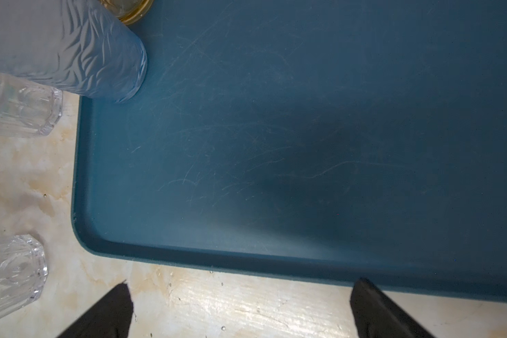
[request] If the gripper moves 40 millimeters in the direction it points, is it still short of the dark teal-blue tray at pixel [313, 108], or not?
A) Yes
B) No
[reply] A
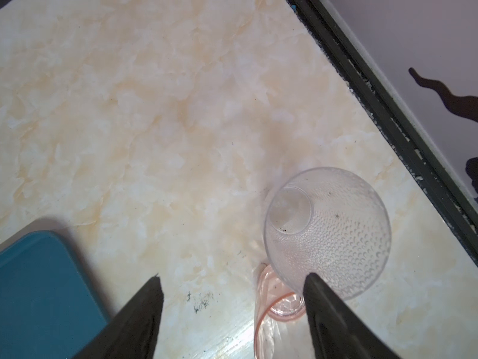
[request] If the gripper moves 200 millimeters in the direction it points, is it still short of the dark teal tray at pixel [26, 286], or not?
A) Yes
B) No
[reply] B
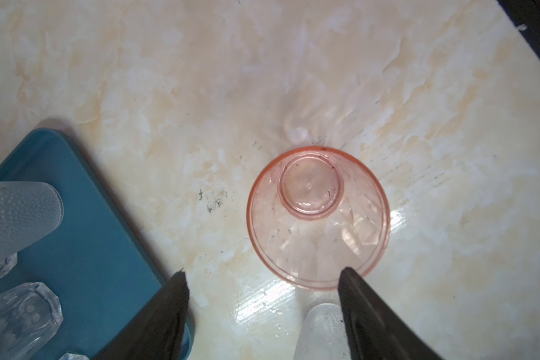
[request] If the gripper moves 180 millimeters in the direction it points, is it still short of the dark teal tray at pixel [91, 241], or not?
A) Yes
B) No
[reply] B
